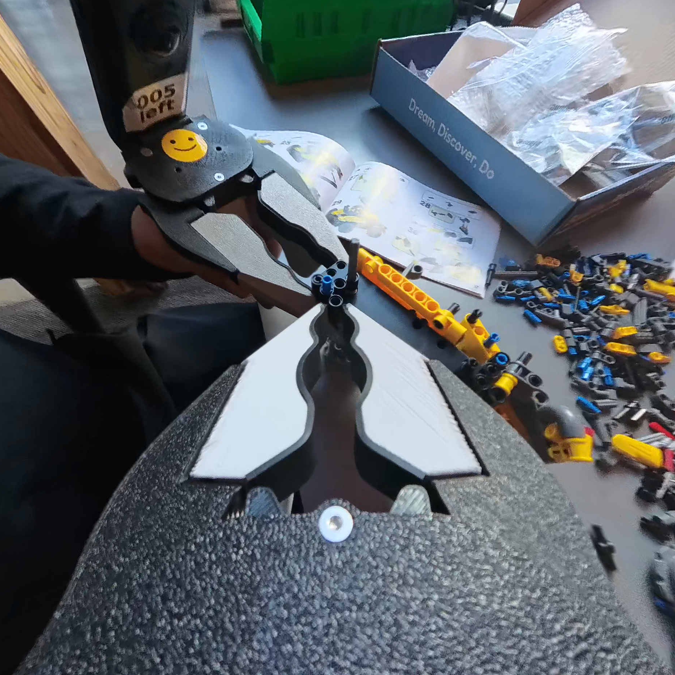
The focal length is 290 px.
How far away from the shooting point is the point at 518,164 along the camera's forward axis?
0.280m

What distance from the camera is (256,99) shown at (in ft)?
1.376

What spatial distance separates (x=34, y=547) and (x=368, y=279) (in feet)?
0.835

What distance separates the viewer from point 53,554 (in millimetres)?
183

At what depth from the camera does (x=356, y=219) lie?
30.0 centimetres

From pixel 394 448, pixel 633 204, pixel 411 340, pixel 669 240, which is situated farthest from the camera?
pixel 633 204

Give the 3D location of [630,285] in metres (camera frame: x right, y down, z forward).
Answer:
(0.284, -0.050, 0.283)

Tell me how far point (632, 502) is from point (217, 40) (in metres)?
0.795

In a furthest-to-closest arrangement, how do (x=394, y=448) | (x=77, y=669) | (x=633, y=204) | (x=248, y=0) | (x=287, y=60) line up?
(x=248, y=0), (x=287, y=60), (x=633, y=204), (x=394, y=448), (x=77, y=669)

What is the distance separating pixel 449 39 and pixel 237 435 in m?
0.575

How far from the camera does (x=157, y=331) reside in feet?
1.109

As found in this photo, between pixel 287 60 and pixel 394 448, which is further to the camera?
pixel 287 60

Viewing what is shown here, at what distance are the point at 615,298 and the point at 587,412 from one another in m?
0.126

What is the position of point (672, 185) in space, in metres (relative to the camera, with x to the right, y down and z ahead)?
(0.424, -0.193, 0.370)

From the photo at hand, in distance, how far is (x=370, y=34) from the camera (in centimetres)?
41.8

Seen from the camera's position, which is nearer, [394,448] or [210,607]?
[210,607]

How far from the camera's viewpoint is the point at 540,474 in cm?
6.4

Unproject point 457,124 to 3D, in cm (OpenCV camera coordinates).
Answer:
(12.9, -23.1, 31.7)

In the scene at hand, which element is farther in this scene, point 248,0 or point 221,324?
point 248,0

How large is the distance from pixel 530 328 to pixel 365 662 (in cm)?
28.9

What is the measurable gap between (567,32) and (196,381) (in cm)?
54.2

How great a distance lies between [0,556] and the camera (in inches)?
6.34

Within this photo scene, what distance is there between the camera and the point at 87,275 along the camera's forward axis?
0.270 meters
